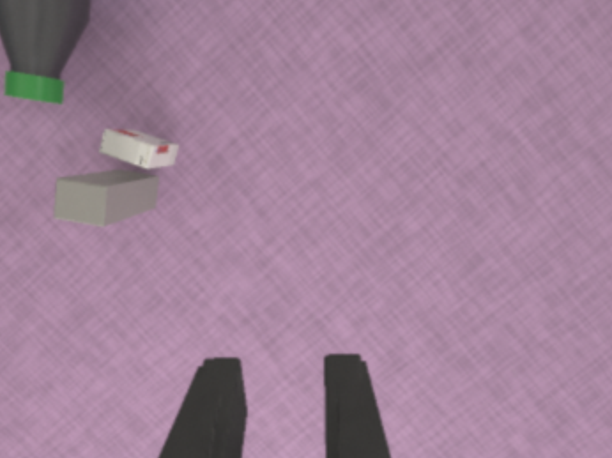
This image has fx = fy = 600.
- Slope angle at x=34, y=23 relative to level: 31°
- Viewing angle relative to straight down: 9°
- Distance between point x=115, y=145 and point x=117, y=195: 3.1cm
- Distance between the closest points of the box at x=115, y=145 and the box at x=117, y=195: 0.9cm
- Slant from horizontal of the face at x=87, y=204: 0°
